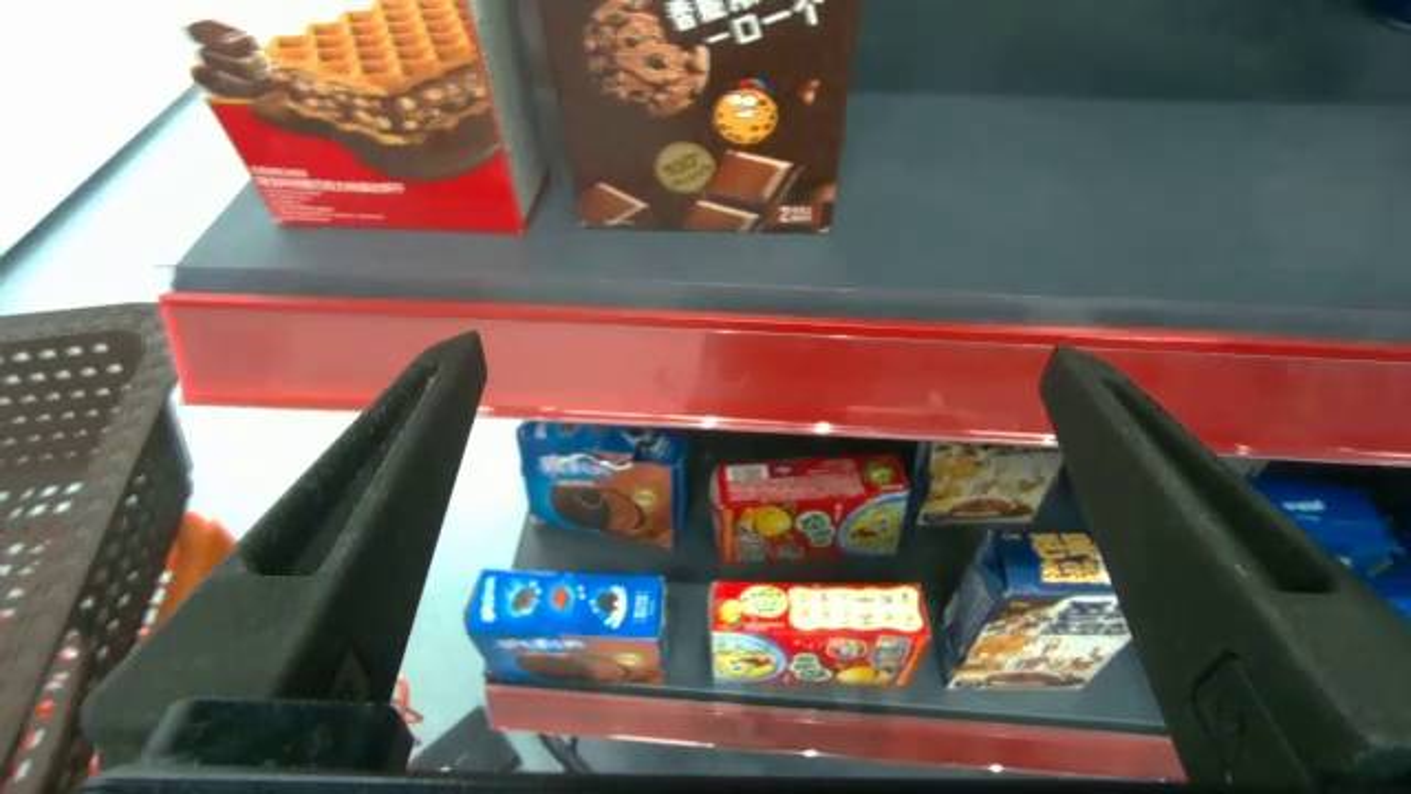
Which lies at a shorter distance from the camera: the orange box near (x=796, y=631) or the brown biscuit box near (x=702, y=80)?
brown biscuit box

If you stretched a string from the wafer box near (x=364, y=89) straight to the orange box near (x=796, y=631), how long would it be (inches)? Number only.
16.1

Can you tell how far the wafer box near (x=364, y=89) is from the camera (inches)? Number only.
8.8

